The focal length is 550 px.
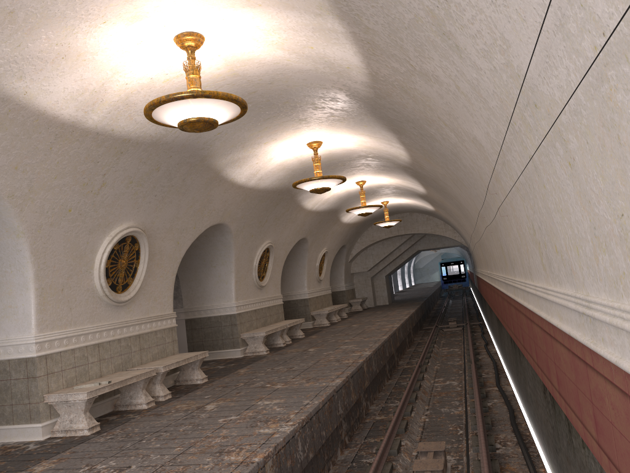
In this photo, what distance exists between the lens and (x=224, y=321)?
12.4 m

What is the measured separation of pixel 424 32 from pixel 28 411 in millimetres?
6125

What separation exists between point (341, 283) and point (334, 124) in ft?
51.3

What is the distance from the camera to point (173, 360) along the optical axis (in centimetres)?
857

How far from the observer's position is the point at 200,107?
5.08 m

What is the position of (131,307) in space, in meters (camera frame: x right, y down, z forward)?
(-2.85, 1.10, 8.49)

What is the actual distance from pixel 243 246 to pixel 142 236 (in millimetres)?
4288

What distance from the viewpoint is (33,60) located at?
492 cm

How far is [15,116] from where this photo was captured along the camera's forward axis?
532 cm

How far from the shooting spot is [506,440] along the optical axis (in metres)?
7.54

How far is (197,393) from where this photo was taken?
8248 millimetres

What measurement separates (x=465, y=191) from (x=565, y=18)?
22.5 feet

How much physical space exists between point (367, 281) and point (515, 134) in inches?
903

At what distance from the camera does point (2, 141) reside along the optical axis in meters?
5.41

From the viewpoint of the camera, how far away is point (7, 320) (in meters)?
6.65

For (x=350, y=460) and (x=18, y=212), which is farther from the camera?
(x=350, y=460)

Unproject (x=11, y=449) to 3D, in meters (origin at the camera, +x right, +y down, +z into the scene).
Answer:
(-3.42, 2.39, 6.15)

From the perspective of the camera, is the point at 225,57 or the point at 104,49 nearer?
the point at 104,49

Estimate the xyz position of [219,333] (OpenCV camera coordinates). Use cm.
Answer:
(-217, 220, 1238)

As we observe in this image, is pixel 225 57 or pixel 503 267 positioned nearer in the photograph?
pixel 225 57

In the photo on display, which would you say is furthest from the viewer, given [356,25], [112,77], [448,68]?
[112,77]

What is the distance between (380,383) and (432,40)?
9.50 meters

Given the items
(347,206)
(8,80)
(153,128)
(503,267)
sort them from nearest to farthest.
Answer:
(8,80)
(153,128)
(503,267)
(347,206)
